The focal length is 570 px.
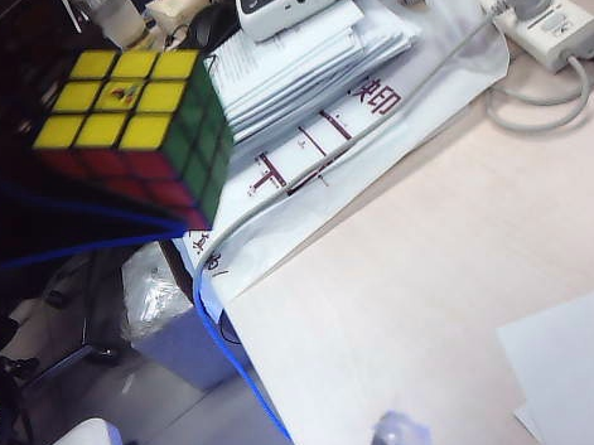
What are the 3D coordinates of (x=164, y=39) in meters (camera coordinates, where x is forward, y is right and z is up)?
(1.116, -0.255, 0.352)

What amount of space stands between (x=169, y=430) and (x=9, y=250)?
138.7cm

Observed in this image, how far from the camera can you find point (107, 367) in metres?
1.77

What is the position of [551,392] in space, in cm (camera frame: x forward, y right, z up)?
(40.6, 18.2, -12.1)

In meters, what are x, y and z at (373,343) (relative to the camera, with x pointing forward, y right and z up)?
(0.499, 0.067, -0.106)

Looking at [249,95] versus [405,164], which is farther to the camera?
[249,95]

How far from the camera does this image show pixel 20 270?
1459 mm

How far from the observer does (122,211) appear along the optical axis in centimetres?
24.3

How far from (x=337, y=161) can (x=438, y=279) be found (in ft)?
0.60

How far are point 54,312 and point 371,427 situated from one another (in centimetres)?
181.3

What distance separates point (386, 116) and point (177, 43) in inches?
23.21

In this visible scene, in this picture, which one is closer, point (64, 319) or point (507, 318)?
point (507, 318)

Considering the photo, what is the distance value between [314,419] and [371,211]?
21.9 centimetres

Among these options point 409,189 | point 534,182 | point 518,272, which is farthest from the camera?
point 409,189

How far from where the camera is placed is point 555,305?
44.2cm

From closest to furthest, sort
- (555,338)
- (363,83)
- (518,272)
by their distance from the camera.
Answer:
1. (555,338)
2. (518,272)
3. (363,83)

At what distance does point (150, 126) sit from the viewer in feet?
0.74

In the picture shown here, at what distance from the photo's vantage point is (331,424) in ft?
1.55

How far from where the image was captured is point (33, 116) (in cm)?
23.9

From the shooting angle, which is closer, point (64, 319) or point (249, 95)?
point (249, 95)

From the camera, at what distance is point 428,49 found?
2.119 feet

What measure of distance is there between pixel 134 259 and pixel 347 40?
1033 mm

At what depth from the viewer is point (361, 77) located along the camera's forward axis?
2.187ft
